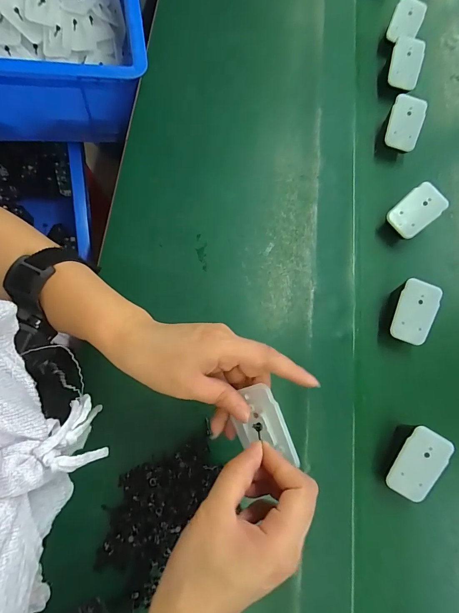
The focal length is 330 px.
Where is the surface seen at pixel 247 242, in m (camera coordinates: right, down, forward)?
(0.022, -0.077, 0.401)

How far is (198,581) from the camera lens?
0.187 m

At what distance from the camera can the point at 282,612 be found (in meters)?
0.307

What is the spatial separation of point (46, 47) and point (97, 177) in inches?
17.36

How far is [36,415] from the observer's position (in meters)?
0.201

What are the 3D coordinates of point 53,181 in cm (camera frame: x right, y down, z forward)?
(-33.9, -24.0, 64.0)

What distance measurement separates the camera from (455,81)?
0.495m

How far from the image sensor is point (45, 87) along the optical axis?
438 mm

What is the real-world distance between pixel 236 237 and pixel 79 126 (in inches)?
12.88

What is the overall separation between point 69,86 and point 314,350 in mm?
463

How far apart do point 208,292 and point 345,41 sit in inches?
17.14

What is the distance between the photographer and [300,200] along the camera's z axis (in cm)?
41.8

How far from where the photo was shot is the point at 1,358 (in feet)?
0.684

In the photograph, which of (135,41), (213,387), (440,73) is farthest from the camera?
(440,73)

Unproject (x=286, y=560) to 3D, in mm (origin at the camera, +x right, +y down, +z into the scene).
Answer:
(32, 144, 190)

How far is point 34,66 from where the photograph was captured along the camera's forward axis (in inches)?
16.08

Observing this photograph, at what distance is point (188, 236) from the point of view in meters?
0.399

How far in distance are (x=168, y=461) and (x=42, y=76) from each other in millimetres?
486

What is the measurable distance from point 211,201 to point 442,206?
10.85 inches

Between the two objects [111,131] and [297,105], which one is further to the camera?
[111,131]

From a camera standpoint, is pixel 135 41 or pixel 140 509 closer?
pixel 140 509

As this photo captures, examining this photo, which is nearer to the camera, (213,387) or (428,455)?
(213,387)

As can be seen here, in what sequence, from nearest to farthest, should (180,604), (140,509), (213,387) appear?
(180,604)
(213,387)
(140,509)
